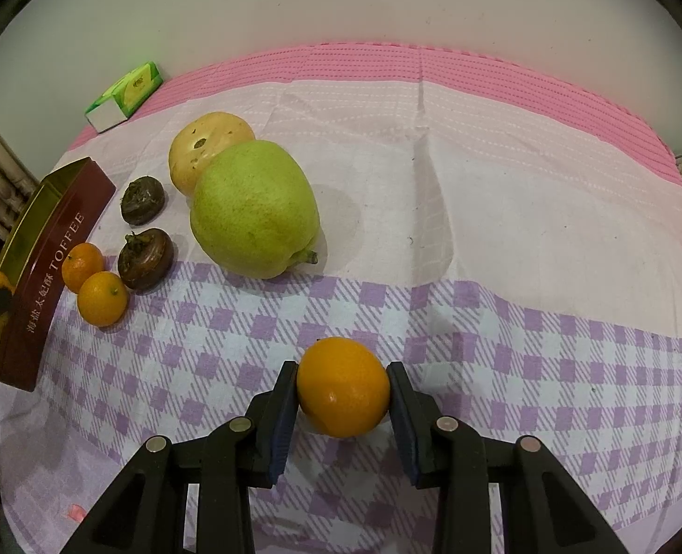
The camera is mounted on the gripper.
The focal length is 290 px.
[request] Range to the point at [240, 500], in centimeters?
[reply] I'd estimate 4.7 centimeters.
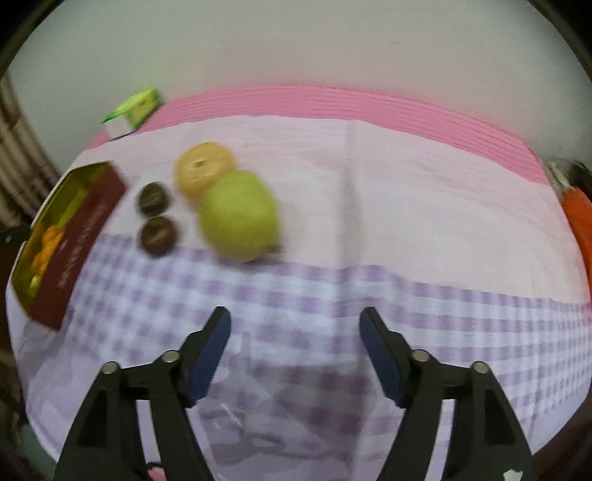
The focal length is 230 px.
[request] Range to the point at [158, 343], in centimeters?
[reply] I'd estimate 15.6 centimeters.
